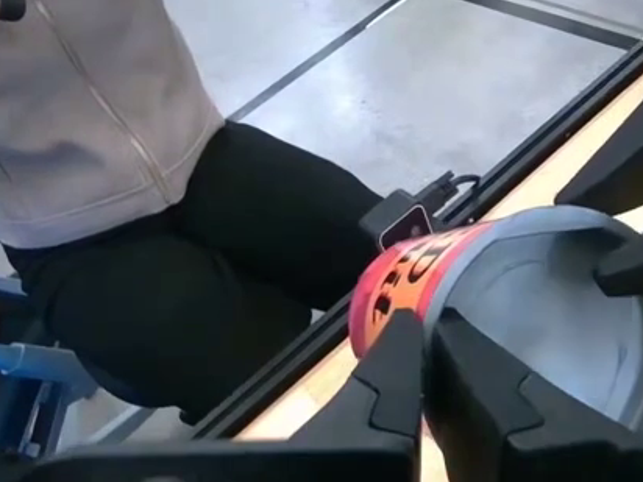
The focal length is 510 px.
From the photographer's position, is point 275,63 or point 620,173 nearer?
point 620,173

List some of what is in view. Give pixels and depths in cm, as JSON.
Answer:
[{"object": "seated person", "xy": [86, 158], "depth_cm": 65.4}]

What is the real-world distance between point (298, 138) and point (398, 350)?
1.97 metres

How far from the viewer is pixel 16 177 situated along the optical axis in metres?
0.65

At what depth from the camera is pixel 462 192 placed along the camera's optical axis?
0.42m

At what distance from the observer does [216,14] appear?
112.49 inches

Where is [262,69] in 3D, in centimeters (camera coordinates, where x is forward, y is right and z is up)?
(234.1, -25.6, 77.1)

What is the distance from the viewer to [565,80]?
1666mm

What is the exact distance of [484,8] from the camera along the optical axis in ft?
6.89

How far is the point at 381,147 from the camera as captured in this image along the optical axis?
179.9 cm

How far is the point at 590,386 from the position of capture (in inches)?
4.40

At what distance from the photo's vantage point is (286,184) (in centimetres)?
69.5

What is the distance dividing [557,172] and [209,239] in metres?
0.46

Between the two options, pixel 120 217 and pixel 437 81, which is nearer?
pixel 120 217

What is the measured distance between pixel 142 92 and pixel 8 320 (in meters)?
0.57

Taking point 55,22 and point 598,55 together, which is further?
point 598,55

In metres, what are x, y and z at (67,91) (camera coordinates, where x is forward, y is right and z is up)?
(0.604, -0.282, 0.168)

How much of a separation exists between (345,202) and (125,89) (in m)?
0.30
